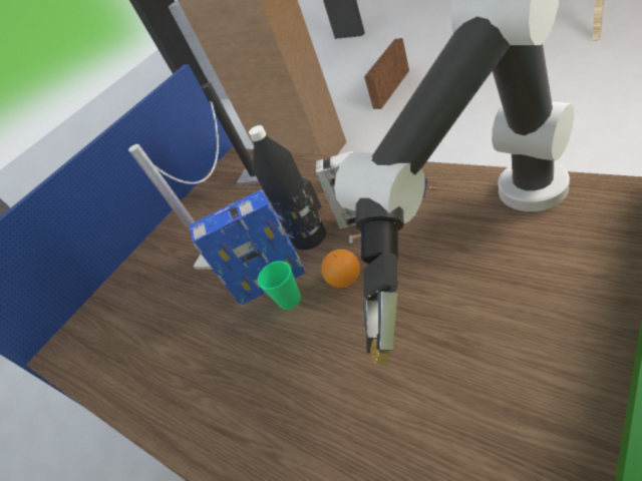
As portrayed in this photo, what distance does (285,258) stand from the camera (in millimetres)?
963

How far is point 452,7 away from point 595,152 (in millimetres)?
1646

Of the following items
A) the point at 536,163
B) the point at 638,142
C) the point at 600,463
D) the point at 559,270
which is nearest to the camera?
the point at 600,463

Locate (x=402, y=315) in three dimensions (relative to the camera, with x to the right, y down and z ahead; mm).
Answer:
(155, 142, 849)

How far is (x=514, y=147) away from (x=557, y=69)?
2.007m

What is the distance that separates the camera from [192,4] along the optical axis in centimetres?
211.5

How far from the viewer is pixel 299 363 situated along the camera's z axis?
851 mm

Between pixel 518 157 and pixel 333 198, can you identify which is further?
pixel 333 198

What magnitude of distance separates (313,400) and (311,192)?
514mm

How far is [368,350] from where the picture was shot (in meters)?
0.671

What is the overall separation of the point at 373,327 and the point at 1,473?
6.364ft

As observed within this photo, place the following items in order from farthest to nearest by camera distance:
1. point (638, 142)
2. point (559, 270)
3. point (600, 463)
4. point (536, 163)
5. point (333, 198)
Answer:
point (638, 142) > point (333, 198) > point (536, 163) > point (559, 270) > point (600, 463)

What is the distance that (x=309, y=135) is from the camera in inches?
94.05

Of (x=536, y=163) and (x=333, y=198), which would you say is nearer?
(x=536, y=163)

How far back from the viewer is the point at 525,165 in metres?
0.872

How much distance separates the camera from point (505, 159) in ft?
6.876

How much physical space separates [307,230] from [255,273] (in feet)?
0.511

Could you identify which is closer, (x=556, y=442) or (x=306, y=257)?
(x=556, y=442)

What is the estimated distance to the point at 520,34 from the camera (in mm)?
602

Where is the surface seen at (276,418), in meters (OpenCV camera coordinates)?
(-0.079, 0.314, 0.788)

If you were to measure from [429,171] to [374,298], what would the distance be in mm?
526

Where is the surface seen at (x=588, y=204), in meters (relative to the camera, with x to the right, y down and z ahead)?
(0.529, -0.070, 0.884)

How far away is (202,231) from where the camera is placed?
87.5cm
